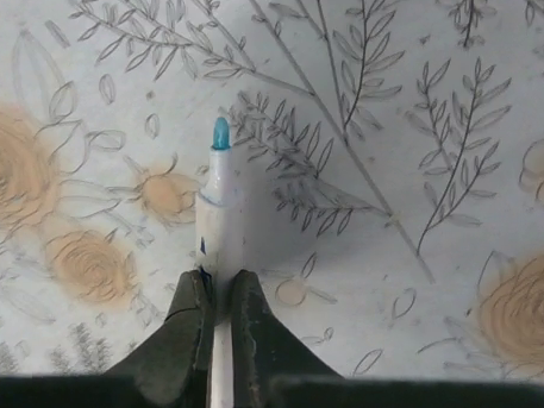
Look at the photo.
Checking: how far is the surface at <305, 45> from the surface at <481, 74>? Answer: Somewhere around 0.043 m.
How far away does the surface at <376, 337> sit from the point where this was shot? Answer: About 0.162 m from the camera.
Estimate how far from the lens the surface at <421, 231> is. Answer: About 0.146 m.
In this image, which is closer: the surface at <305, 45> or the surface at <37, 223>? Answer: Looks like the surface at <305, 45>.
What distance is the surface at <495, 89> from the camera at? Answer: About 0.130 m from the camera.
